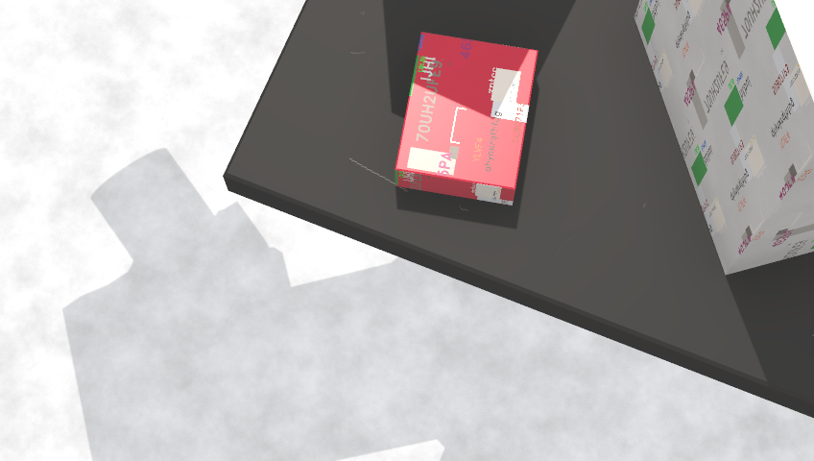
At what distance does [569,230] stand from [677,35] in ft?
0.392

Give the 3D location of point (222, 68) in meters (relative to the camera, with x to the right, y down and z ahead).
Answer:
(-0.233, -0.204, 1.822)

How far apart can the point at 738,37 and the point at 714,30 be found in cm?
3.2

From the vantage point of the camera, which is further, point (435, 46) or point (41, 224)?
point (41, 224)

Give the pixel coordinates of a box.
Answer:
(466,118)

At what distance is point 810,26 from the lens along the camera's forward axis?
600 mm

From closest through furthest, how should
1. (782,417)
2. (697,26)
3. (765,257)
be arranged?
(697,26) < (765,257) < (782,417)

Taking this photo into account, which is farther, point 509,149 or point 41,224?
point 41,224

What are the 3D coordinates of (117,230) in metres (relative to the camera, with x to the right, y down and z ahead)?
(-0.353, -0.001, 1.757)

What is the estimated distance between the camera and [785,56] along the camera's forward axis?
60.8 cm

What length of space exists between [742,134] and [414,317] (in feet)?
3.457

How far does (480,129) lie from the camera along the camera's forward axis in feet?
2.545

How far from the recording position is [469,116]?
2.553ft

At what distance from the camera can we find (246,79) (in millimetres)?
1817

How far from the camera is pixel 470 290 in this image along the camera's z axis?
1732 mm

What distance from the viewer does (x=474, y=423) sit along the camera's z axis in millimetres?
1683

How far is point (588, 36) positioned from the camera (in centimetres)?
82.2

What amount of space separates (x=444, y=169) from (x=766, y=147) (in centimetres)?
18.0
